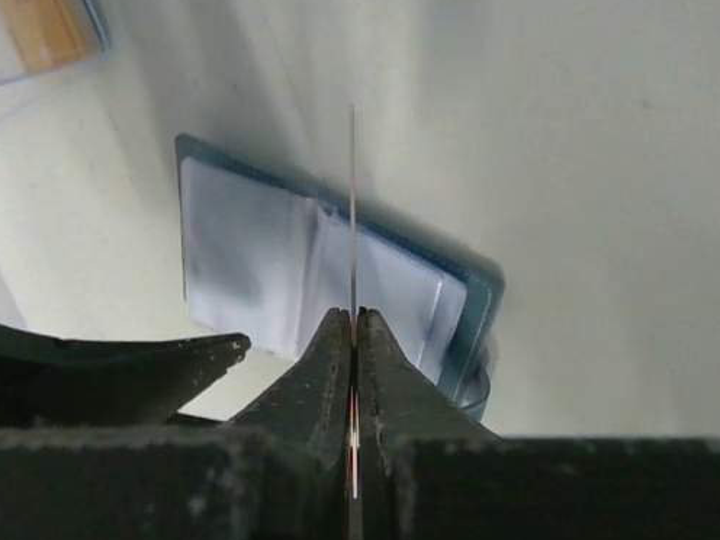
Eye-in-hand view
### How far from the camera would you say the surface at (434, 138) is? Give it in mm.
212 millimeters

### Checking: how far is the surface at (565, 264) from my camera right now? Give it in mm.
204 millimeters

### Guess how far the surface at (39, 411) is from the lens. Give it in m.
0.23 meters

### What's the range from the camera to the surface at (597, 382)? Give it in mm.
218 millimeters

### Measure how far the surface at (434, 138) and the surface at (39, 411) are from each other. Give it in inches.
7 inches

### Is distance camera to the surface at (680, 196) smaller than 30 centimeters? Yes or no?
Yes

